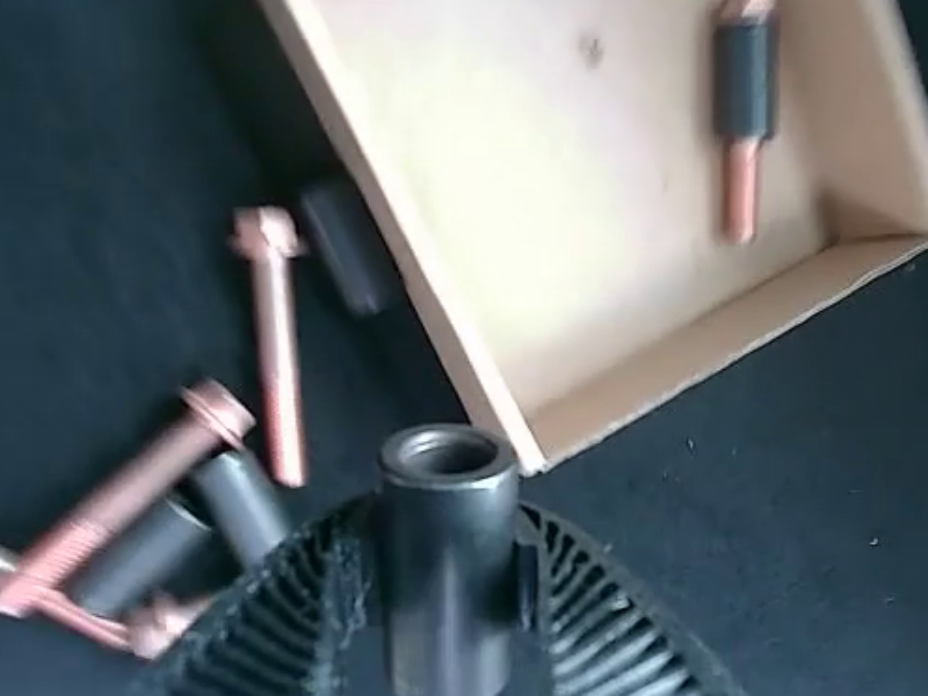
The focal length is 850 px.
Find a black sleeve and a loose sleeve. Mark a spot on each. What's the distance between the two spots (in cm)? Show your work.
Black sleeve: at (444, 605), depth ≈ 11.6 cm
Loose sleeve: at (343, 246), depth ≈ 23.0 cm
Gap in the image plane ≈ 7.5 cm
Depth gap = 23.0 - 11.6 = 11.4 cm
Total distance = √(gap in the image plane² + depth gap²) = √(7.5² + 11.4²) = 13.6 cm
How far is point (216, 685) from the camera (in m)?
0.09
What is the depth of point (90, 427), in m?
0.23
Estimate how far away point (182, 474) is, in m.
0.23
